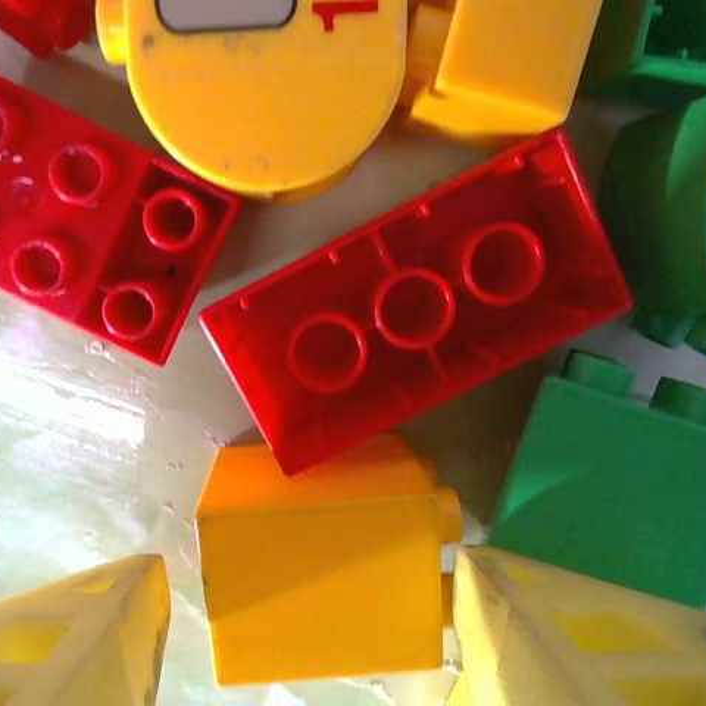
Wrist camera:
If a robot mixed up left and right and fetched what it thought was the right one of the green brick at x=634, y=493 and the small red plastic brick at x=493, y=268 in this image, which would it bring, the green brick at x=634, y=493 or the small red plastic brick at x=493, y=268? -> the small red plastic brick
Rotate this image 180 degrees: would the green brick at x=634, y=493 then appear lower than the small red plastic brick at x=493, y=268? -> no
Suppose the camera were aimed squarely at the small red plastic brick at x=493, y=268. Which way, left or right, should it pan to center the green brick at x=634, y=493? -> right
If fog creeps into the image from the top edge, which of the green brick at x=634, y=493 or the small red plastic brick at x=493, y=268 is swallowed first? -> the small red plastic brick
